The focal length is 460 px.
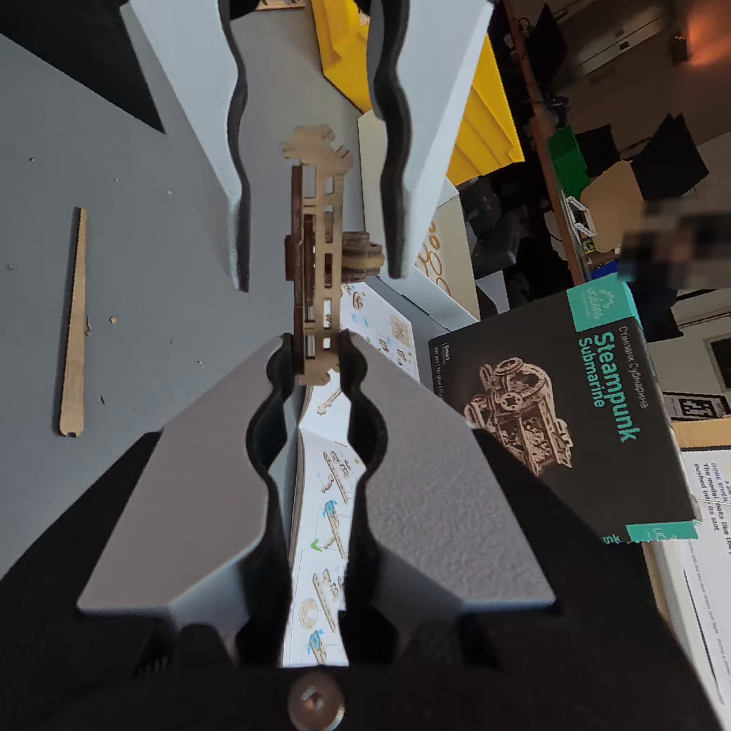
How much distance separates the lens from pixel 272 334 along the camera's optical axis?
0.29m

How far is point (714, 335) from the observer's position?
4.25 m

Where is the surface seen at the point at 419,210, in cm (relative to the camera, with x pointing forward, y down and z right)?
(12.3, -4.0, 1.3)

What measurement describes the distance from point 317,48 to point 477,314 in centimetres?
30.9

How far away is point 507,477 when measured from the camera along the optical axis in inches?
3.41

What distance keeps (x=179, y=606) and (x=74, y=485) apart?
0.451ft

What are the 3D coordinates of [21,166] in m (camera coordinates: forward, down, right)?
(0.185, -0.084, -0.145)

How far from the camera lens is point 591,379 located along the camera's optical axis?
0.37m

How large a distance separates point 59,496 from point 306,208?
137 mm

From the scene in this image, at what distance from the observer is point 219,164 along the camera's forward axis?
10.5 centimetres

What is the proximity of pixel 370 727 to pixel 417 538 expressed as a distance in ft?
0.10

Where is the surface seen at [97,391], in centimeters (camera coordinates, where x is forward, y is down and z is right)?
(18.4, 1.1, -11.3)

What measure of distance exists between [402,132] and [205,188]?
0.161 ft

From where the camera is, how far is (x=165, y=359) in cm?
21.6

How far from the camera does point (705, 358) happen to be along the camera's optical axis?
13.914ft

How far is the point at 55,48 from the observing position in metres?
0.20

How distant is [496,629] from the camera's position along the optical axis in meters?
0.06
